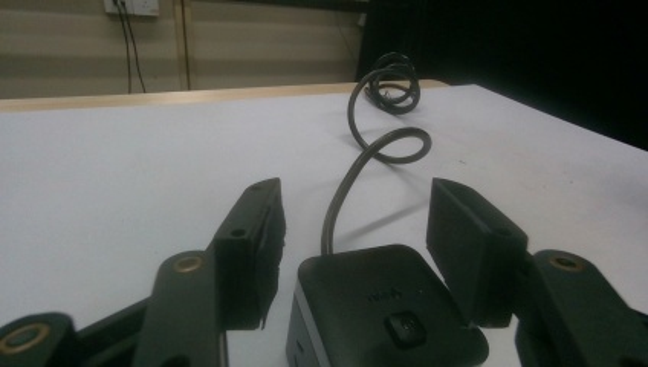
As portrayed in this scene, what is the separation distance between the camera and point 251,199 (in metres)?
0.090

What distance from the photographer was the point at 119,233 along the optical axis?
218mm

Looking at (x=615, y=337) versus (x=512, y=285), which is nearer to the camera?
(x=615, y=337)

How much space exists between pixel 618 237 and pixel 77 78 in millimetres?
1538

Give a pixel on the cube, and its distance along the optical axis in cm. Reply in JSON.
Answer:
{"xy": [382, 305], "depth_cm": 12.5}

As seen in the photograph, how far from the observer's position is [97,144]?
303 mm

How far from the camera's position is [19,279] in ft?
0.585

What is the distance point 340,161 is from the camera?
0.335 m

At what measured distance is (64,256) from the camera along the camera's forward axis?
0.642 feet

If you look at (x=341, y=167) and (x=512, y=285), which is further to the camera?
(x=341, y=167)

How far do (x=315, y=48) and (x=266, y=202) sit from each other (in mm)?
1743

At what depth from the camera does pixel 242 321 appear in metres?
0.077

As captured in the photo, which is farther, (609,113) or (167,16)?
(167,16)

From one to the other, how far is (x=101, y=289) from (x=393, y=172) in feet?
0.835

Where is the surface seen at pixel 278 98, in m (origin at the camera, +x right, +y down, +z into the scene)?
(-0.062, -0.117, 0.457)

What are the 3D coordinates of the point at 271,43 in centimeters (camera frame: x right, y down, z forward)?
(-24.9, -65.9, 155.4)

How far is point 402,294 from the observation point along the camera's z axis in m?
0.131

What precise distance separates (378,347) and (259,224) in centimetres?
6.5
